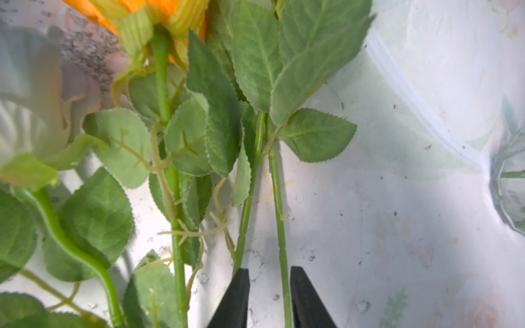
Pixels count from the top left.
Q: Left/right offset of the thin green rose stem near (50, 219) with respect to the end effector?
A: Left 3.9 inches
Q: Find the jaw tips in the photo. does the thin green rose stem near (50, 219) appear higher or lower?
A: Higher
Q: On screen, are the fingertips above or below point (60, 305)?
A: Above
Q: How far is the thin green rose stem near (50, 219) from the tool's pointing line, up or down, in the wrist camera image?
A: Up 1.2 inches
